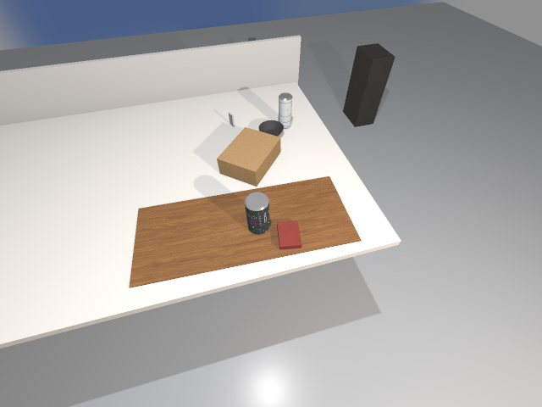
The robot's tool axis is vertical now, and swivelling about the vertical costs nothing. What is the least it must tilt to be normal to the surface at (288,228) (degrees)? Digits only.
0
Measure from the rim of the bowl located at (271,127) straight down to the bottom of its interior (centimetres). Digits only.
2.8
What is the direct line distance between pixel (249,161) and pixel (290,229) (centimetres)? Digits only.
27.3
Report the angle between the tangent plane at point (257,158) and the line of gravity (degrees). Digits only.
90
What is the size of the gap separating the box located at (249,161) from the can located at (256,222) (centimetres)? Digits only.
12.9
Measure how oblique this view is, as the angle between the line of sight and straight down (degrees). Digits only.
39
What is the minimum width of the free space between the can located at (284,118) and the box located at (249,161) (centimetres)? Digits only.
13.7
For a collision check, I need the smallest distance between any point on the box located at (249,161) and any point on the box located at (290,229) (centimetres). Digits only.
17.4
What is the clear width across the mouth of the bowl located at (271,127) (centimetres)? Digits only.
9.4
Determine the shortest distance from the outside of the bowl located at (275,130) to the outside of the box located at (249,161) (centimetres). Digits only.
3.6
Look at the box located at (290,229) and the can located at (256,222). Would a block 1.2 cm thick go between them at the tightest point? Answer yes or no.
yes
